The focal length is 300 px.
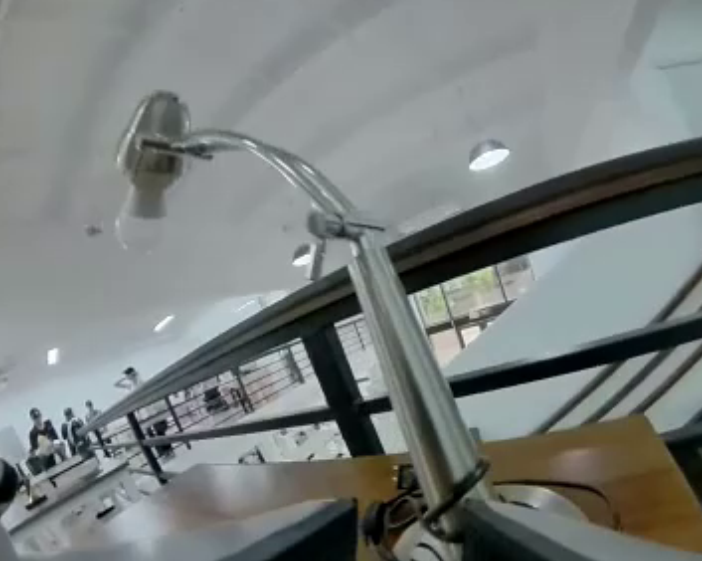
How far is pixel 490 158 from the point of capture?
3.139 metres

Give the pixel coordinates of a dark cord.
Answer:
[400, 556]

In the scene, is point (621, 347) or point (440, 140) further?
point (440, 140)

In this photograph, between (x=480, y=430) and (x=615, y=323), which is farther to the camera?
(x=480, y=430)

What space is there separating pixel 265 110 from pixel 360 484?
151.37 inches

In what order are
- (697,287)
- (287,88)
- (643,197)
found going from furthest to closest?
1. (287,88)
2. (697,287)
3. (643,197)

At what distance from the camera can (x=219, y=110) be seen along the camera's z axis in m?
3.173

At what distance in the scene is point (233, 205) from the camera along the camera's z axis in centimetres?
478.7

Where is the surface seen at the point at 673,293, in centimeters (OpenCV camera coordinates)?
(172.3, -4.5, 108.7)

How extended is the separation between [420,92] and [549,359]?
158.35 inches

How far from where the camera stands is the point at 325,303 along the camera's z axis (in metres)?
0.486

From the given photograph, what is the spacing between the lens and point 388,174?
513.7 centimetres

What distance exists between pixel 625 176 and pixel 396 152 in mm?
4754

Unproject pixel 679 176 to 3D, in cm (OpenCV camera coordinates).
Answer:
(35.1, -14.8, 22.1)

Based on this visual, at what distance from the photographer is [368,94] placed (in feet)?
11.351

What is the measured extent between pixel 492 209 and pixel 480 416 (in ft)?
6.126

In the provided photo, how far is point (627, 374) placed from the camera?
122.2 cm

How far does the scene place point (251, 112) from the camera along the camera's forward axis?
333.1 centimetres
